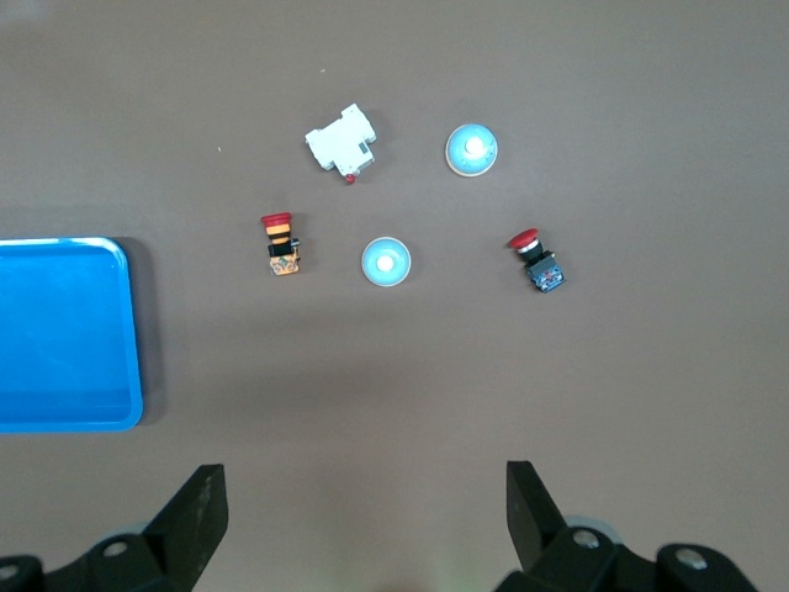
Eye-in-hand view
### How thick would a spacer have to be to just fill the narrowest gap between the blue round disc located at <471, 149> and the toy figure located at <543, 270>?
about 0.088 metres

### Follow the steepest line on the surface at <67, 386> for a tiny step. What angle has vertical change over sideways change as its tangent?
about 0°

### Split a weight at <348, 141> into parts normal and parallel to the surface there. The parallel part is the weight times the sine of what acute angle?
about 1°

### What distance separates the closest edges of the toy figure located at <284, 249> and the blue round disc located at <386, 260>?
about 0.080 metres

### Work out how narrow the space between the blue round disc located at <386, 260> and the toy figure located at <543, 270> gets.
about 0.125 metres

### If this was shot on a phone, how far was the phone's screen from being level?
about 8°

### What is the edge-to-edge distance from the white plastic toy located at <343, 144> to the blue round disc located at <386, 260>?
about 0.074 metres

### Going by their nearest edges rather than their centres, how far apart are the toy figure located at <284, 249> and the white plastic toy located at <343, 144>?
about 0.074 metres

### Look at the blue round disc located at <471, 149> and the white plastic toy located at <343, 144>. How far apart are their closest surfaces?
about 0.087 metres

